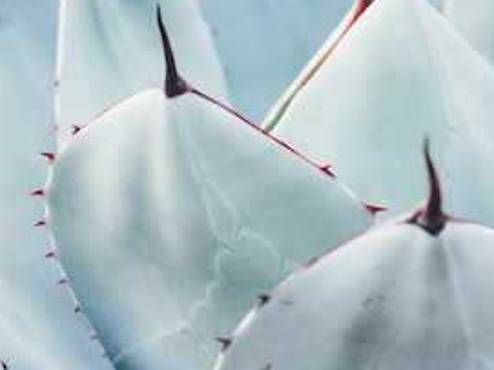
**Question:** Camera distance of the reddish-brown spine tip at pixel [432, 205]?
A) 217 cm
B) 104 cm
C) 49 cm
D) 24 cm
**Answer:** C

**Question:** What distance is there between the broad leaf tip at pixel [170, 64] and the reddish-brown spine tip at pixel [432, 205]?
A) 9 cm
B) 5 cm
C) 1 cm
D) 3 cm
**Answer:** A

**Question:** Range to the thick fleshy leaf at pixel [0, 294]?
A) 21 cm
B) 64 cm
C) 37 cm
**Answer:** B

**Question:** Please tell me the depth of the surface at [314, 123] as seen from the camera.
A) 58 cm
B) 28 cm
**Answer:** A

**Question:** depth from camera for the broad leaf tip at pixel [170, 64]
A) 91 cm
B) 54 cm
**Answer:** B

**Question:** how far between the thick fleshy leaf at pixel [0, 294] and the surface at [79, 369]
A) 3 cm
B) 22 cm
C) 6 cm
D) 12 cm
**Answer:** A

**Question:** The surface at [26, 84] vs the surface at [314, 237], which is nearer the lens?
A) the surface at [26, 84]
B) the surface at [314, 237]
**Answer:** B

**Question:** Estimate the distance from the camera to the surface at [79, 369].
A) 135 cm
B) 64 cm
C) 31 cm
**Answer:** B

